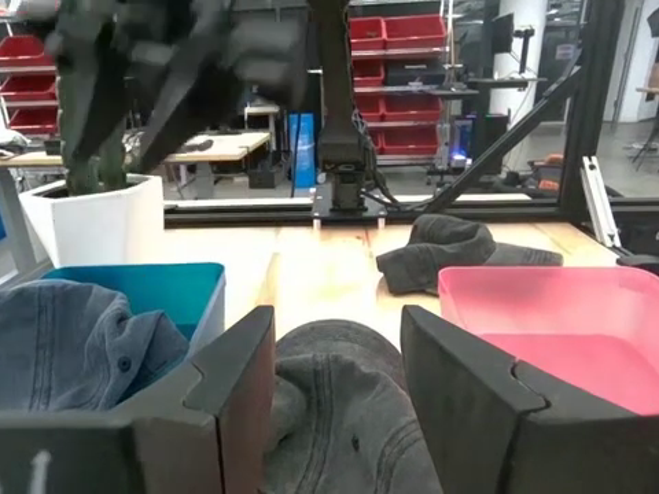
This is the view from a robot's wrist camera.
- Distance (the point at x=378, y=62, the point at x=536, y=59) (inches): 47.5
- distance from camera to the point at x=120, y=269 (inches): 17.4
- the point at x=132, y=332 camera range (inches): 11.1
